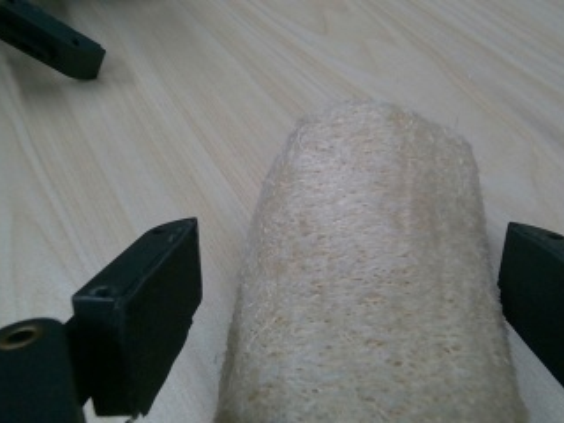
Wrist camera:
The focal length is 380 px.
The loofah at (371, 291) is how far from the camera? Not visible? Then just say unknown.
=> 0.068 m.
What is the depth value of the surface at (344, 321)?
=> 0.067 m.
